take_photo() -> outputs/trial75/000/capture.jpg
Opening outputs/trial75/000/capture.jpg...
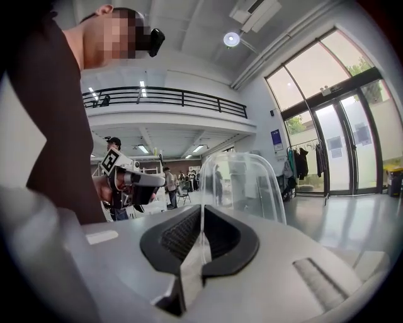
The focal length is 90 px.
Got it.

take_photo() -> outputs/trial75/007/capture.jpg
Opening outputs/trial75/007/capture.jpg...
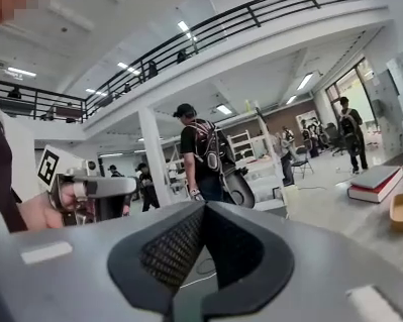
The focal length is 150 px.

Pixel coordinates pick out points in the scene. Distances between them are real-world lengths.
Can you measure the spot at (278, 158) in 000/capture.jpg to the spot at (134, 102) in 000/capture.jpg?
14.7 feet

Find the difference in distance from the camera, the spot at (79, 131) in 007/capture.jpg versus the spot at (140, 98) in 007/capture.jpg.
2.9 feet

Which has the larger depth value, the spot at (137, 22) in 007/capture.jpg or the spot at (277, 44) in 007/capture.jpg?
the spot at (137, 22) in 007/capture.jpg

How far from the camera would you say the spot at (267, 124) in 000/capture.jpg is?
9.1 feet

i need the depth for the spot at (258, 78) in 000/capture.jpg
8.9 feet

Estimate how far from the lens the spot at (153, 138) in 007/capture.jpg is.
9.1 feet

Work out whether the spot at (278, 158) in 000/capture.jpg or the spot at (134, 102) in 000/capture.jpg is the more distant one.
the spot at (278, 158) in 000/capture.jpg

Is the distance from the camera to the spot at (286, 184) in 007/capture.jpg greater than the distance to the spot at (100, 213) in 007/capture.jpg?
yes

